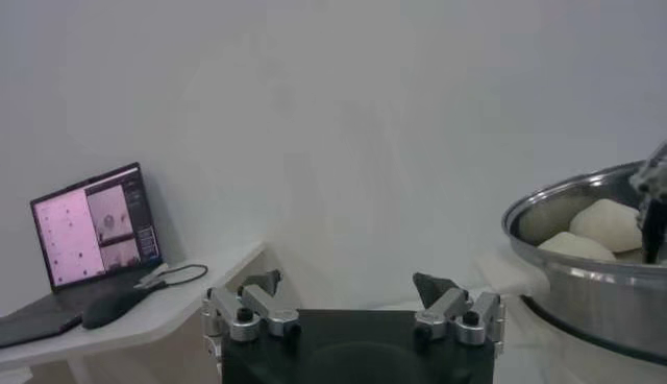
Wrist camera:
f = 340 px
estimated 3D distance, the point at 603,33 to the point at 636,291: 536 mm
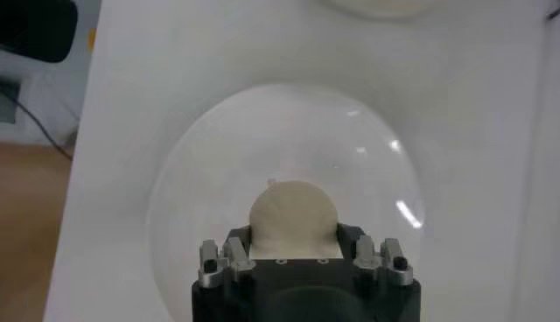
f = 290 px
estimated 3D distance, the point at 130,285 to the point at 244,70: 257 mm
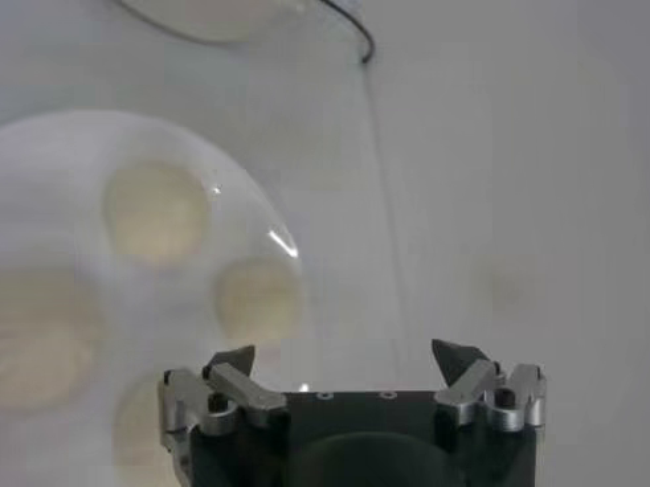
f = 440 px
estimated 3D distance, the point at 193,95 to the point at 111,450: 303 mm
